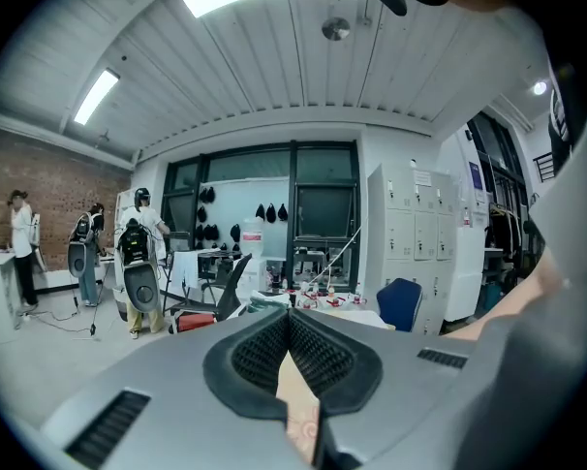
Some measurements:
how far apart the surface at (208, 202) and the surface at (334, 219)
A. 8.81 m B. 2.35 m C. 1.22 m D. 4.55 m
B
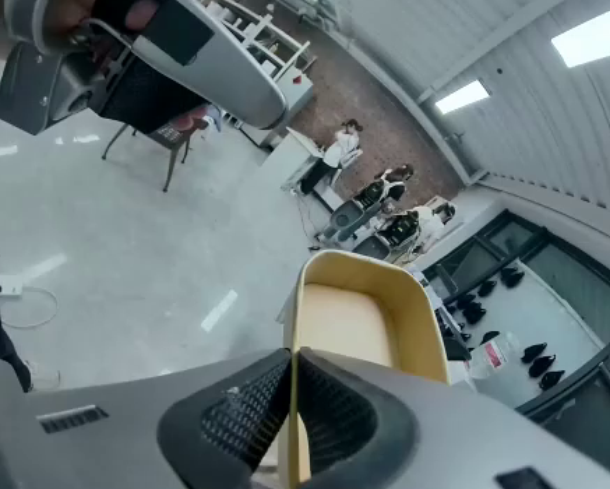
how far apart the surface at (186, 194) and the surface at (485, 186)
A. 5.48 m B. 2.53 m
A
